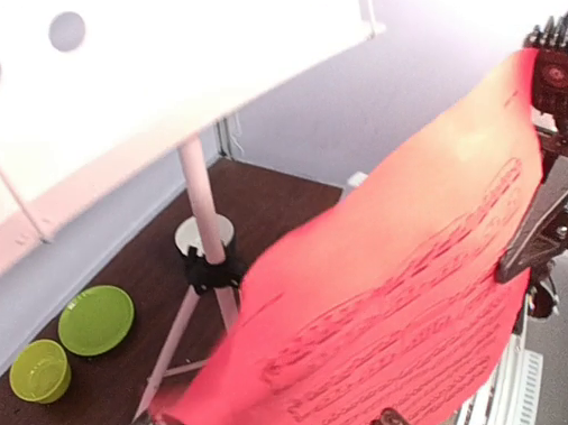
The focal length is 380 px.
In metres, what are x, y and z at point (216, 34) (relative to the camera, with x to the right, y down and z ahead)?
(-0.039, -0.106, 0.204)

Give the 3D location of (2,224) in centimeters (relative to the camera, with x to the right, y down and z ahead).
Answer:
(-11.5, 0.4, 12.6)

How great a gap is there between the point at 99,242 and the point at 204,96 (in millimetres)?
634

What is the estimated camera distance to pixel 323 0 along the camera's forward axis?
11.48 inches

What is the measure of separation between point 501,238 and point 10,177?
0.740 ft

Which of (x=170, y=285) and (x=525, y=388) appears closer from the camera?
(x=525, y=388)

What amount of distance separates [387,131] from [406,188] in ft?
2.364

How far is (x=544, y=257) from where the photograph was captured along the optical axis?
0.188 metres

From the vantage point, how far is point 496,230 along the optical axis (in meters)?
0.162

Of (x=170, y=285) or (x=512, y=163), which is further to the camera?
(x=170, y=285)

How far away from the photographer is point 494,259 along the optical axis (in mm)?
171

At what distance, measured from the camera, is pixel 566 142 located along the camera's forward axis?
0.188 m

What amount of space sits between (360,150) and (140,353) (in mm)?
639

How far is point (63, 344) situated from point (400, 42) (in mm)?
847

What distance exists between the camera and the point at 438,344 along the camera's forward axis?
6.92 inches

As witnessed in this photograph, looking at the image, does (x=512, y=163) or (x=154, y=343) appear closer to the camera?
(x=512, y=163)

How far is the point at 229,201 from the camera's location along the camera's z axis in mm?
854

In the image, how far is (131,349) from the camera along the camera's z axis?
56.8 cm

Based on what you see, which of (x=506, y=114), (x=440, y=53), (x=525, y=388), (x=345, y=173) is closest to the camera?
(x=506, y=114)

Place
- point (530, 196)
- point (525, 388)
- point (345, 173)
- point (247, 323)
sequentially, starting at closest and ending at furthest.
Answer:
point (247, 323) → point (530, 196) → point (525, 388) → point (345, 173)

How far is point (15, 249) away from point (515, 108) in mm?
220

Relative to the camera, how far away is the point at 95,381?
1.700 ft

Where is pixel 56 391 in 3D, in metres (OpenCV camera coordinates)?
(-0.347, 0.272, 0.459)
